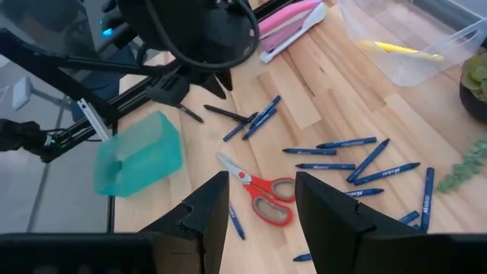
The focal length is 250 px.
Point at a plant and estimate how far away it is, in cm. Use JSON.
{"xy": [466, 170], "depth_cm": 30.0}
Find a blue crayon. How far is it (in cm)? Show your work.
Position in the image: (383, 144)
Edges: (348, 181), (388, 139)
Size in pixels = sqrt((388 - 348)^2 + (181 - 139)^2) = 58 px
Actual size ≈ 8.7 cm
Depth = focal length * actual size / size in pixels = 250 * 8.7 / 58 = 37.5 cm
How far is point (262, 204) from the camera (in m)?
0.394
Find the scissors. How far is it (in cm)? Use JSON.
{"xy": [272, 212], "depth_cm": 38.0}
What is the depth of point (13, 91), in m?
1.297
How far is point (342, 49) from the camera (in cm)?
47.7
